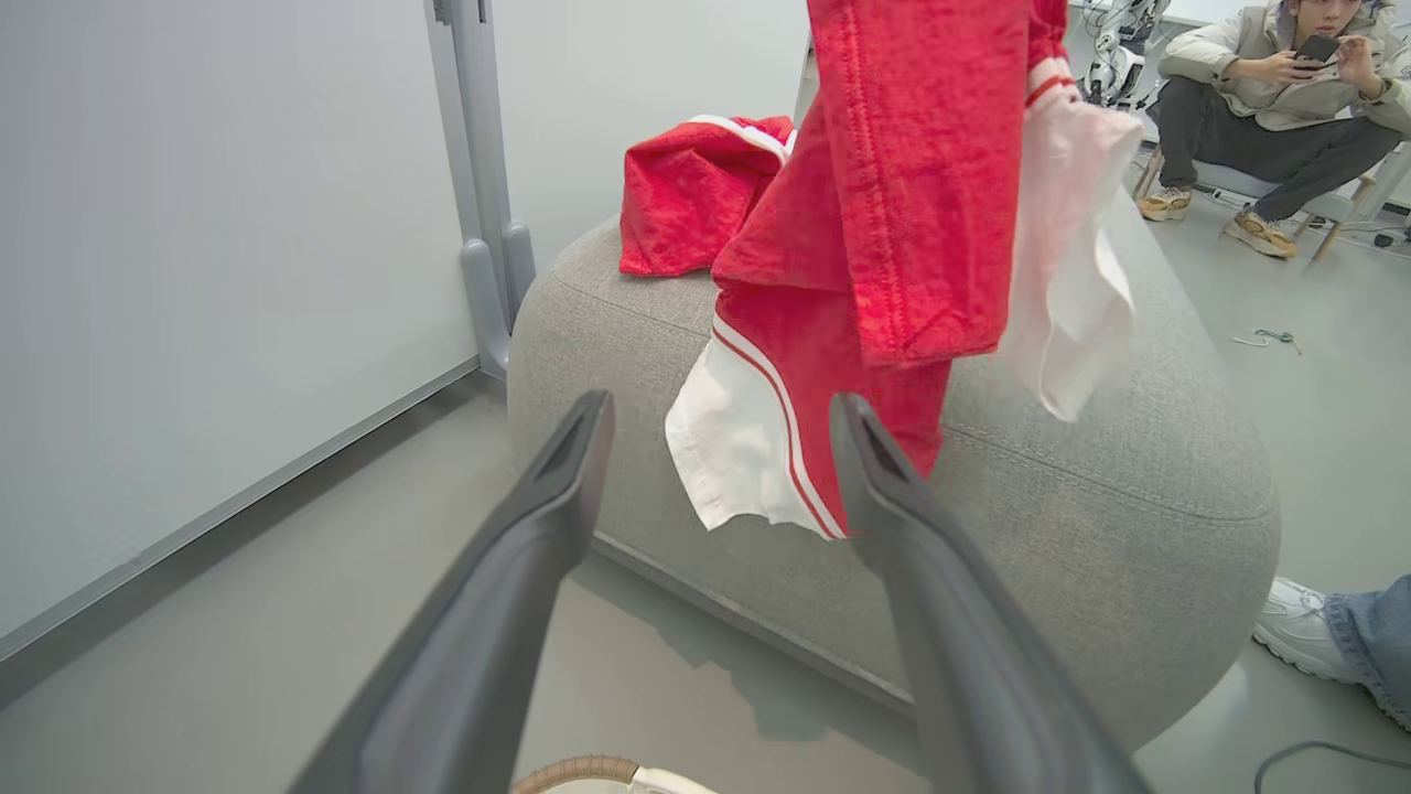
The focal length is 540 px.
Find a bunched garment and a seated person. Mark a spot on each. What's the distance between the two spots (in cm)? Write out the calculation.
Bunched garment: at (688, 189), depth ≈ 38.3 cm
Seated person: at (1267, 99), depth ≈ 147.9 cm
Offset across the image ≈ 179.9 cm
Depth offset = 147.9 - 38.3 = 109.6 cm
Straight-line distance = √(offset across the image² + depth offset²) = √(179.9² + 109.6²) = 210.7 cm
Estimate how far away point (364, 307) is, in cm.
56.5
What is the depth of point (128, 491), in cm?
42.5
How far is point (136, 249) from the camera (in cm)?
38.0
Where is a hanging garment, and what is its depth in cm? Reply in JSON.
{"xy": [915, 200], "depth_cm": 19.5}
